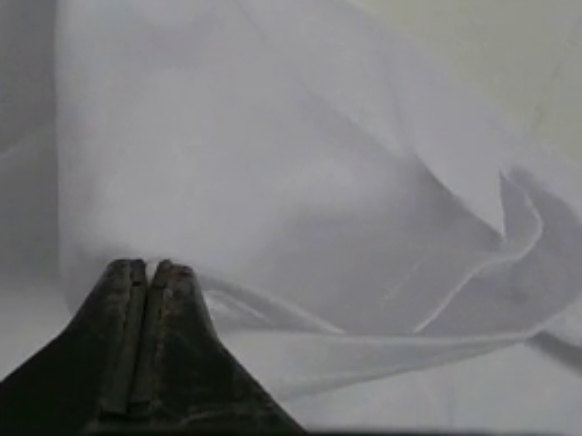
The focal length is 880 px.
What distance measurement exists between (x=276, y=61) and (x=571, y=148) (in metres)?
0.12

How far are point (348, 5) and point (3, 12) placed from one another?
10.5 cm

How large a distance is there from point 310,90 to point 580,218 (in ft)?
0.40

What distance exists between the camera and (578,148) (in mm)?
326

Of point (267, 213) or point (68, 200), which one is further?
point (267, 213)

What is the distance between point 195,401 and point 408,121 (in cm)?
21.3

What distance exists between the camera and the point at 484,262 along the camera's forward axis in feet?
1.03

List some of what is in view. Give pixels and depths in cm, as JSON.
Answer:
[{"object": "white t-shirt", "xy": [160, 68], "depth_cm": 24.4}]

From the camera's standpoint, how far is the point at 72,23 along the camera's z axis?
0.739 feet

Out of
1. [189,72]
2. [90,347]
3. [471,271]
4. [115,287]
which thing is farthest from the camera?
[471,271]

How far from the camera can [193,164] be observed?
256mm

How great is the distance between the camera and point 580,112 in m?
0.32

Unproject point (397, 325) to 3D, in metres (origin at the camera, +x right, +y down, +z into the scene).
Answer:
(0.034, 0.035, 0.298)

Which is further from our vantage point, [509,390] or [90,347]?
[509,390]

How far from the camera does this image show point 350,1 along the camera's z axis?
27.3 cm

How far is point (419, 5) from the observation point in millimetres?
285

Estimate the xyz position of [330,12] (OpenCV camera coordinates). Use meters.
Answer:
(0.012, -0.063, 0.268)

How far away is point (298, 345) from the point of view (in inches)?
10.86
